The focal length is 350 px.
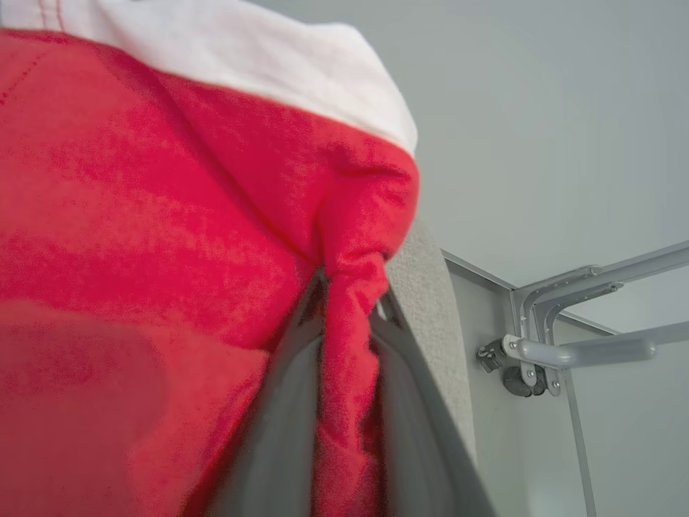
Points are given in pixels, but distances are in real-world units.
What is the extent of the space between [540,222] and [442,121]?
27.7 cm

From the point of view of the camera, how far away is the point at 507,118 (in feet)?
1.407

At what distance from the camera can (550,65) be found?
0.365 m

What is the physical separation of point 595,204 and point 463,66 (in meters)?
0.326

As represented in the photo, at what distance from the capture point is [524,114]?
1.383 ft

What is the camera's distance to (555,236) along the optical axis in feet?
2.014

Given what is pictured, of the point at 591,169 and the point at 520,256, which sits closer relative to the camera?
the point at 591,169

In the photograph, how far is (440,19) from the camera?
0.334 metres

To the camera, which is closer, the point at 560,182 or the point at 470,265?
the point at 560,182

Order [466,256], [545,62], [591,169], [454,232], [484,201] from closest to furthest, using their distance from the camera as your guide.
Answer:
[545,62]
[591,169]
[484,201]
[454,232]
[466,256]

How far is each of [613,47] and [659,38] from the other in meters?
0.043

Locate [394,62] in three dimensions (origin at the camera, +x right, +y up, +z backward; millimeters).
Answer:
(54, 214, -377)

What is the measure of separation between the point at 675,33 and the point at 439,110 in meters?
0.242

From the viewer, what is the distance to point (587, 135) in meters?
0.439

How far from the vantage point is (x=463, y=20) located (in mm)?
334

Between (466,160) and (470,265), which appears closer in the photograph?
(466,160)

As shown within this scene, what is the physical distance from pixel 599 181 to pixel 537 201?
0.087 metres

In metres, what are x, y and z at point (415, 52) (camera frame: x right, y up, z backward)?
(0.076, 0.220, -0.365)

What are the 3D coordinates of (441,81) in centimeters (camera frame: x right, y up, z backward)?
(11.1, 20.2, -39.3)

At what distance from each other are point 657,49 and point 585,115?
0.091 m

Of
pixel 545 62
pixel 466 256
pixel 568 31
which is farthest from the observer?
pixel 466 256

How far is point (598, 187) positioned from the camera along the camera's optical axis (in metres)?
0.503

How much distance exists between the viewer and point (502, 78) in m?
0.385
